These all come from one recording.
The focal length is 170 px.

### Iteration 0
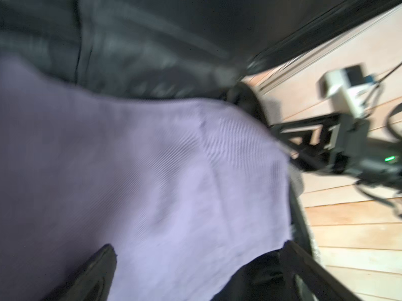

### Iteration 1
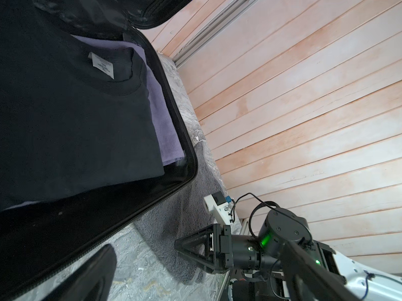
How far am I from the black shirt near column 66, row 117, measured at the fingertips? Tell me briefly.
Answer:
Estimated at 8.0 inches.
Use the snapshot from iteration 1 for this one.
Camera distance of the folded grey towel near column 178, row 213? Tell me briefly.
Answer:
Estimated at 16.4 inches.
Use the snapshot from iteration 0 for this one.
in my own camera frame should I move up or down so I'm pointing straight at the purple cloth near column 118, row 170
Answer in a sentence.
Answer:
Move the hand up.
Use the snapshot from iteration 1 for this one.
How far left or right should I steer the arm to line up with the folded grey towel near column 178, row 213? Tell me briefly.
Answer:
1.7 inches left.
